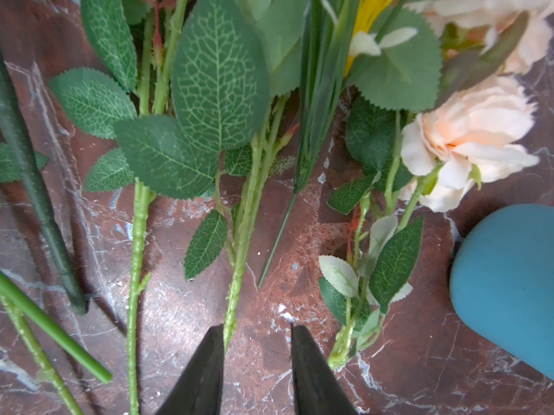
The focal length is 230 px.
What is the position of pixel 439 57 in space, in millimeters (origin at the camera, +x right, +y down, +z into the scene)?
(59, -51, 90)

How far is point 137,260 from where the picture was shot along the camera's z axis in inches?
4.93

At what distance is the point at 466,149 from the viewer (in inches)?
4.67

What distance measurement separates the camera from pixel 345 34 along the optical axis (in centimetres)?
7.9

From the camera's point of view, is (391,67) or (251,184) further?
(251,184)

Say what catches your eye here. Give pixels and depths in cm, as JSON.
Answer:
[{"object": "loose pink flowers", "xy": [465, 140], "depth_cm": 11.7}, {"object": "blue vase", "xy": [519, 287], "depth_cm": 15.1}]

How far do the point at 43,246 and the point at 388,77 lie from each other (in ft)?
0.622

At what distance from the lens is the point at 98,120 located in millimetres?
111

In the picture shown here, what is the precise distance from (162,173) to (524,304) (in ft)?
0.682

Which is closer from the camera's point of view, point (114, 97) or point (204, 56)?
point (204, 56)

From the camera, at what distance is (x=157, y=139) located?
87mm

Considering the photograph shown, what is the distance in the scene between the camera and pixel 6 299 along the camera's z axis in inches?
4.24

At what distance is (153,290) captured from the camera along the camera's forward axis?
0.465 ft

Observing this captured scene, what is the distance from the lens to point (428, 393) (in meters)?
0.220

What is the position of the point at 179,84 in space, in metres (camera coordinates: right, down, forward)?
(-0.035, -0.040, 0.079)

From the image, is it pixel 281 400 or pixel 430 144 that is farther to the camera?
pixel 281 400

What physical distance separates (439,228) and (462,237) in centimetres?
2.3

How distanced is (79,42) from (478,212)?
0.913ft
